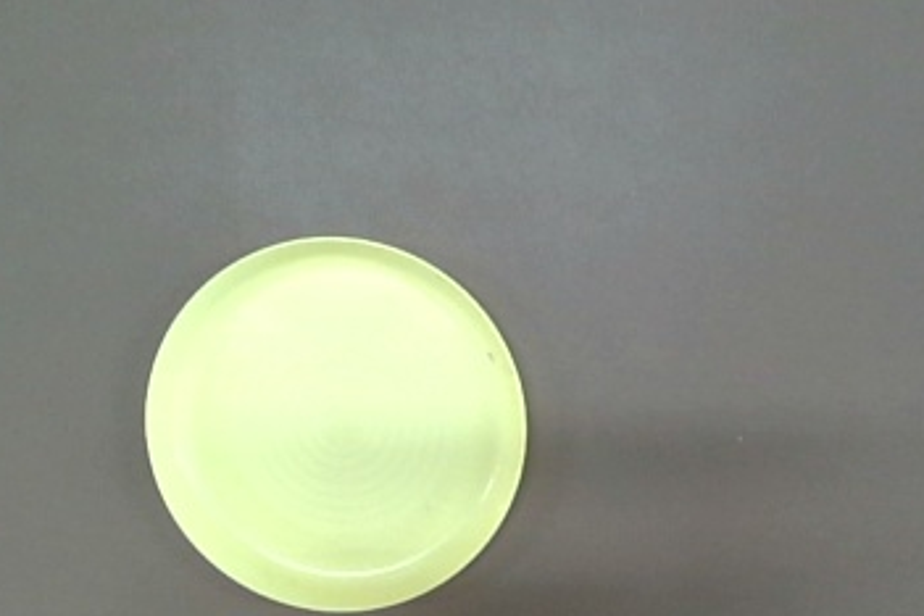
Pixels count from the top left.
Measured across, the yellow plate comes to one hundred eighty-seven millimetres.
